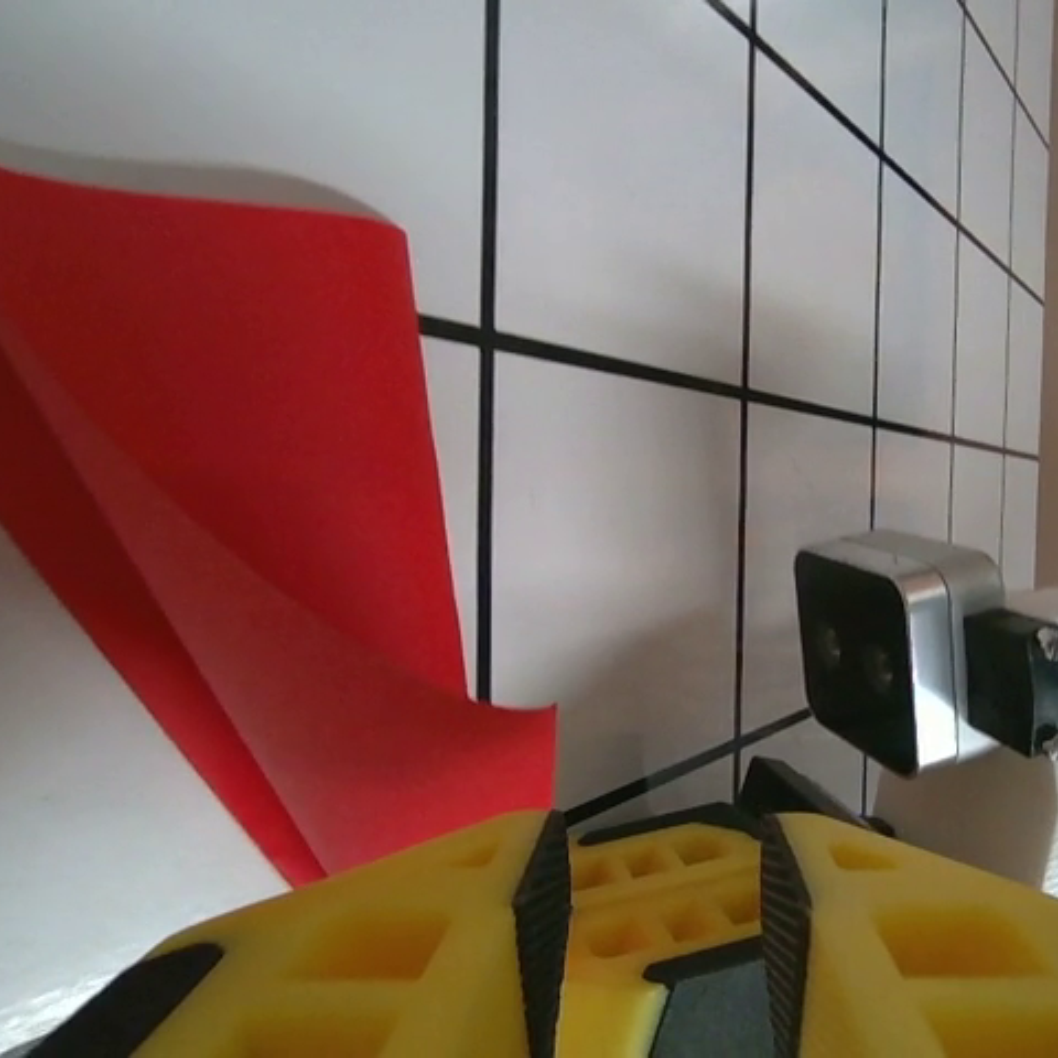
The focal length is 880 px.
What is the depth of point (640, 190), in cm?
20.4
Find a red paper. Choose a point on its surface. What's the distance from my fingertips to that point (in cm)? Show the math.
Where the fingertips would meet: at (665, 851), depth ≈ 9.4 cm
Red paper: at (188, 391), depth ≈ 11.9 cm
Ahead = object depth - fingertip depth = 11.9 - 9.4 = 2.5 cm
Right of the fingertips ≈ -6.5 cm
Down from the fingertips ≈ -5.4 cm
Total distance = sqrt(ahead^2 + right^2 + down^2) = sqrt(2.5^2 + (-6.5)^2 + (-5.4)^2) = 8.8 cm
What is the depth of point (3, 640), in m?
0.103
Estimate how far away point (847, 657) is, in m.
0.177
